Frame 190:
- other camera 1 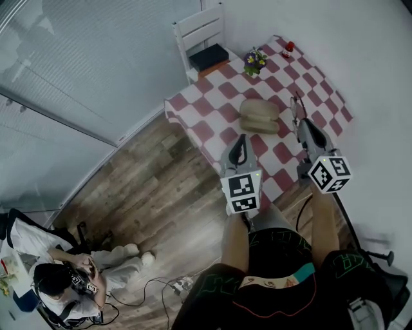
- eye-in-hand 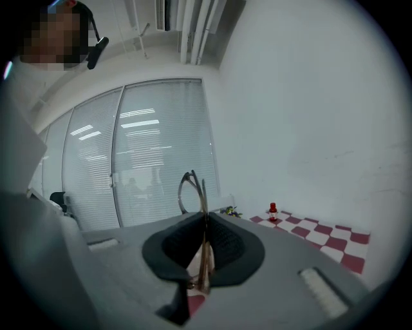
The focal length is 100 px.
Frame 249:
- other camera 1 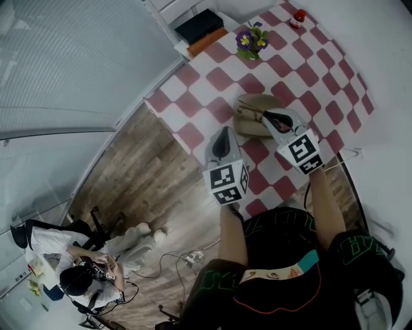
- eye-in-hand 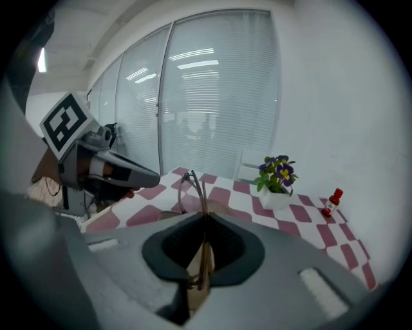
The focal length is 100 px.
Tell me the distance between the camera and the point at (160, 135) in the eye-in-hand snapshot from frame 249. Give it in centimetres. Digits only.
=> 97.6
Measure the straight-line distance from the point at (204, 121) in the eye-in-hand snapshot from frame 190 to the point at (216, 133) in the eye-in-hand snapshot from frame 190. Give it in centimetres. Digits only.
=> 20.1
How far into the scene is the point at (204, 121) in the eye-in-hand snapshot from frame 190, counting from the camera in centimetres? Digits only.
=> 102.8
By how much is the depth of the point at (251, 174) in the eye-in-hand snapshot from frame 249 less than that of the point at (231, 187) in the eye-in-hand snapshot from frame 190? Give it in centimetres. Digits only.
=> 24.9
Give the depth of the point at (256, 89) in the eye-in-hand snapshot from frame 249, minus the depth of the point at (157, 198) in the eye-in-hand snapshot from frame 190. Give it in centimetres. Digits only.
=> -27.4
